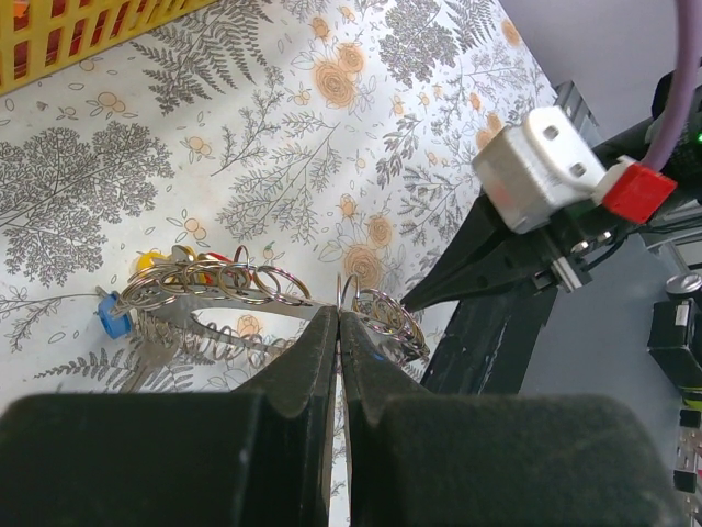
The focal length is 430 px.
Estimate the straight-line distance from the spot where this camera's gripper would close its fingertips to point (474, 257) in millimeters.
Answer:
146

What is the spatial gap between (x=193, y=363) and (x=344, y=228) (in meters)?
0.16

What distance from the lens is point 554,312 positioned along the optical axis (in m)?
0.53

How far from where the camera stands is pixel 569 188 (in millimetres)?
170

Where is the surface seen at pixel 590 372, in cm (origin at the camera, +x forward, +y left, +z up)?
(55.6, -32.4, -13.7)

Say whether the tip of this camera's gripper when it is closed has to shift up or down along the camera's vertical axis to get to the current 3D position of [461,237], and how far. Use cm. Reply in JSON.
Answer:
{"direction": "up", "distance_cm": 3.7}

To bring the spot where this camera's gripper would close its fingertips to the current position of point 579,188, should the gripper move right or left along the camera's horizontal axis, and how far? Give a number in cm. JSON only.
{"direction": "right", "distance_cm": 9.5}

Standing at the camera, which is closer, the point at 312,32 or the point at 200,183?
the point at 200,183

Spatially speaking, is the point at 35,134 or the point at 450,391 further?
the point at 450,391

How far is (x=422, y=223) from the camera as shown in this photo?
1.393 feet

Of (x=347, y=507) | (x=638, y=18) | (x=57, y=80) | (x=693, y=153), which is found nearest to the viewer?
(x=347, y=507)

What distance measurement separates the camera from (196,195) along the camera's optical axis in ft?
0.98

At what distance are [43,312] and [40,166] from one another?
8.5 cm

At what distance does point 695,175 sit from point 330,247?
0.24 m

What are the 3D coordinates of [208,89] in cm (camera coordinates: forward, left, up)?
(32.0, 10.0, 13.3)

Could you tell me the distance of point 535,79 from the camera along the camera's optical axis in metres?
0.62

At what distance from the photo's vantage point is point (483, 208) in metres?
0.24

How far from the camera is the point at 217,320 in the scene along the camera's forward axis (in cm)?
29.0

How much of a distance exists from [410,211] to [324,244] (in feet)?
0.36

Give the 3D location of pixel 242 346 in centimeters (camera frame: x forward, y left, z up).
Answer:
(29.7, 6.9, -5.4)

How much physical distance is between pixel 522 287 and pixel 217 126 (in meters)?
0.25

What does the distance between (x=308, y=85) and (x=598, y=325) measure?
50.1cm

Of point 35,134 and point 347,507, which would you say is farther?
point 35,134

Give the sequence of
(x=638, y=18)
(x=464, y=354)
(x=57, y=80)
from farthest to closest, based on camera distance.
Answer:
(x=638, y=18), (x=464, y=354), (x=57, y=80)

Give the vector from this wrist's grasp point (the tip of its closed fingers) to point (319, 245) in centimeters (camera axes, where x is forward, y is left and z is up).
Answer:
(20.0, 1.7, 3.6)

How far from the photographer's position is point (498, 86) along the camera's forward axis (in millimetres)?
560

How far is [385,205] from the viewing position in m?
0.40
